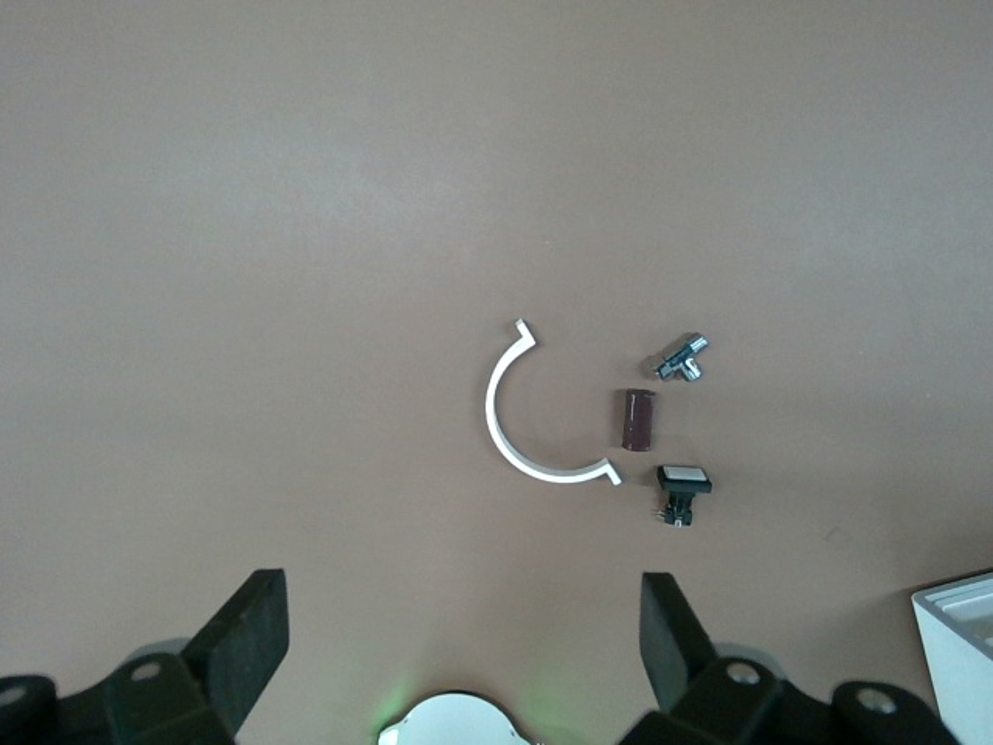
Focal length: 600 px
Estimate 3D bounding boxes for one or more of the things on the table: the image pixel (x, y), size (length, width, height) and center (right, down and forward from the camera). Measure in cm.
metal pipe fitting: [678, 357]; [5.1, 4.4, 1.9]; [18.7, -1.7, 61.5] cm

